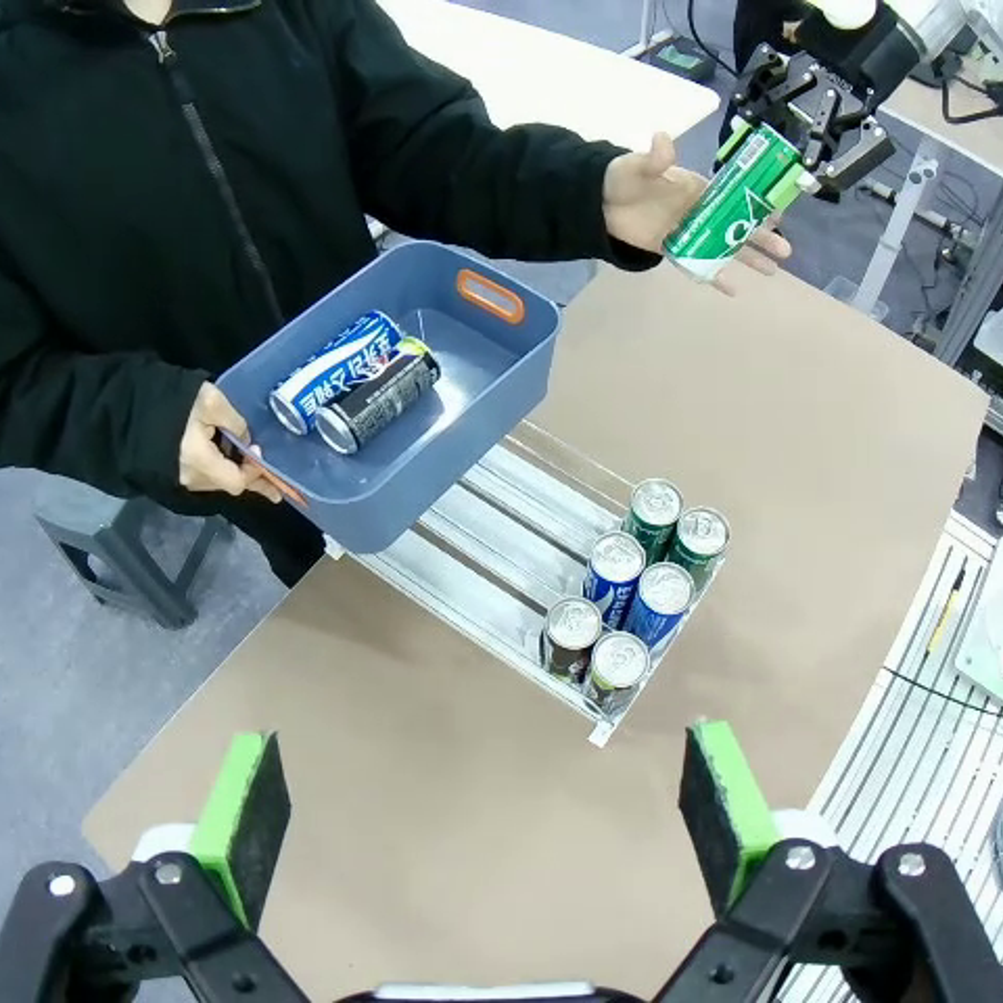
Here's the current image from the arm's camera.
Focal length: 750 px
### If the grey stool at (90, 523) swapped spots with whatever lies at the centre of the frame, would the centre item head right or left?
left

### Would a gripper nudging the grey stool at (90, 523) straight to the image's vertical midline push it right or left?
right

